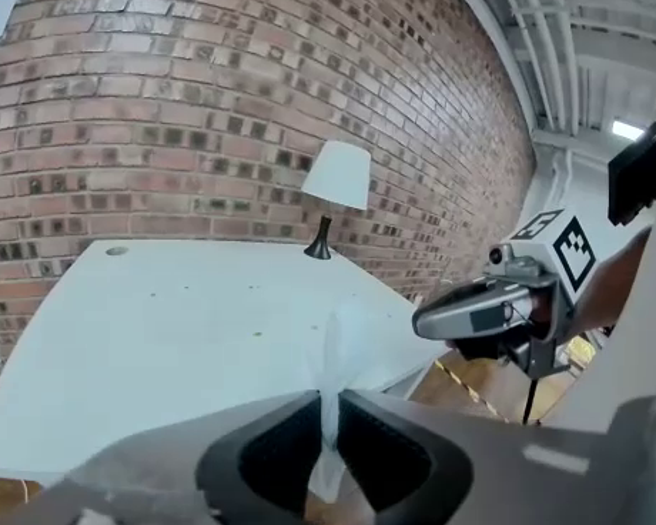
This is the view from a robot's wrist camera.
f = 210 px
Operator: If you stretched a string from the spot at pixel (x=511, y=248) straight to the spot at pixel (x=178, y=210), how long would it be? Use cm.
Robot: 73 centimetres
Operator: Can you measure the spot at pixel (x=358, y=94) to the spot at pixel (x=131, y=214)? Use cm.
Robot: 84 centimetres
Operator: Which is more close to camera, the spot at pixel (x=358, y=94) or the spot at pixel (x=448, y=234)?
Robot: the spot at pixel (x=358, y=94)
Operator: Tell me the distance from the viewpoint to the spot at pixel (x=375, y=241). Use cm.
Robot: 105 centimetres
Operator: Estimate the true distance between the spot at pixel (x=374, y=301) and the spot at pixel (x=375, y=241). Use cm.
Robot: 58 centimetres
